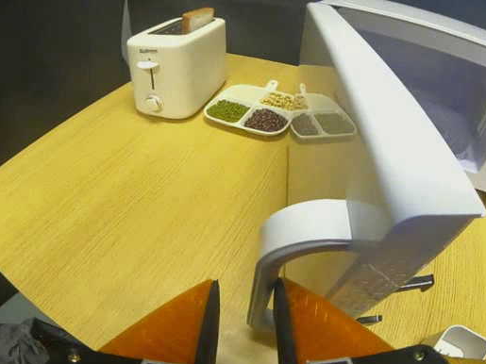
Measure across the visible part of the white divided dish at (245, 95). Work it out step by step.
Physical size ≈ 13.3 cm
Edges: (205, 116), (278, 107)
Size in the image = sqrt((278 - 205)^2 + (116 - 107)^2) = 74 px
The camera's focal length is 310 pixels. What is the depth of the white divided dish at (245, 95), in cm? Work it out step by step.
Depth = focal length * physical size / size in the image = 310 * 13.3 / 74 = 55.7 cm
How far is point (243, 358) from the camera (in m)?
0.217
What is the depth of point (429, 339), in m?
0.216
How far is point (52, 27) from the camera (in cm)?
62.9
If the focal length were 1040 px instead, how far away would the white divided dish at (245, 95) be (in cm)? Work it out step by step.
Depth = focal length * physical size / size in the image = 1040 * 13.3 / 74 = 186.9 cm
